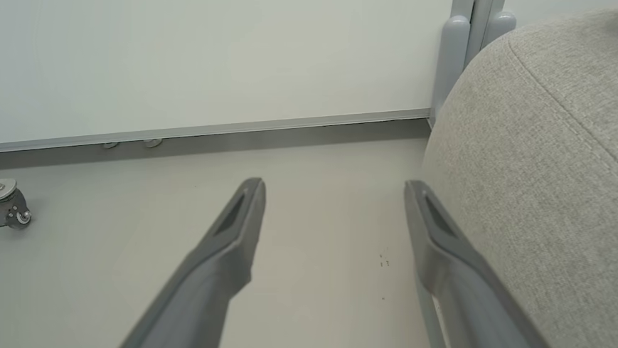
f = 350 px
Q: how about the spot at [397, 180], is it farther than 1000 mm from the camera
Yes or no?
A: No
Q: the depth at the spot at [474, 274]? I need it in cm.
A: 7.2 cm
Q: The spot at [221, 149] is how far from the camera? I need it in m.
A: 0.736 m
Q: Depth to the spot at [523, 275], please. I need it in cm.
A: 17.2 cm
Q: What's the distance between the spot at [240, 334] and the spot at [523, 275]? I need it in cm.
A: 37.5 cm
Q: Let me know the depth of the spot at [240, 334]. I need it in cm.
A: 44.8 cm
